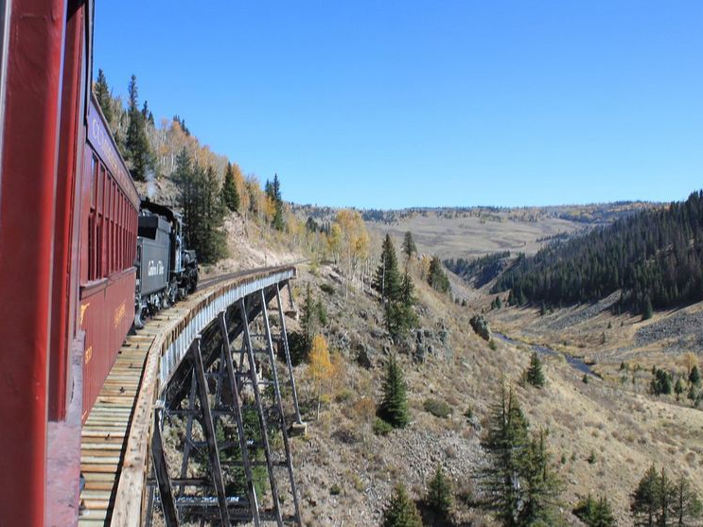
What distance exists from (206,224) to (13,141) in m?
48.6

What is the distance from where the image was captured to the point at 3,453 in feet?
4.40

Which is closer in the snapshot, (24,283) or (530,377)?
(24,283)

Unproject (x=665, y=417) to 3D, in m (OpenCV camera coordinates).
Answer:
(31.14, 15.30, 53.84)

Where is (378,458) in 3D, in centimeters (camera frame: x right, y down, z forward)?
(150, 1071, 2970)

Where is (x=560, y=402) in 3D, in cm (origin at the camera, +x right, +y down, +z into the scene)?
(1822, 1213, 4727)

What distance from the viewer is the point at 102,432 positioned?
5.50m

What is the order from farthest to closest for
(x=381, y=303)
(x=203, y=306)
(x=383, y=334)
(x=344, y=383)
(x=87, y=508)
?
1. (x=381, y=303)
2. (x=383, y=334)
3. (x=344, y=383)
4. (x=203, y=306)
5. (x=87, y=508)

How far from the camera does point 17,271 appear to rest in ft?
4.43

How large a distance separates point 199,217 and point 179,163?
30869mm

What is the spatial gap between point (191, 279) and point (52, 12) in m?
22.5

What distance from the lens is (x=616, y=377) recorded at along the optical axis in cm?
7059

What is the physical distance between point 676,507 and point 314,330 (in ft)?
77.2

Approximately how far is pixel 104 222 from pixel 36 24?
201 inches

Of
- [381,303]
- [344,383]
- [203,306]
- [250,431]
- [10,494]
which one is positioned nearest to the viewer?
[10,494]

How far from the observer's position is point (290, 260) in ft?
230

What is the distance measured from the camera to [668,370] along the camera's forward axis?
75.6 meters

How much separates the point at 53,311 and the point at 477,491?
29.6 metres

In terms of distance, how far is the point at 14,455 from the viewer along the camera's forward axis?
4.44ft

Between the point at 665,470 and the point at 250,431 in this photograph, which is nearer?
the point at 250,431

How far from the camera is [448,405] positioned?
38024 millimetres

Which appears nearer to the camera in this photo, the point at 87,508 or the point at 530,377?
the point at 87,508

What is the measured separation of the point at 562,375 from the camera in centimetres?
5894
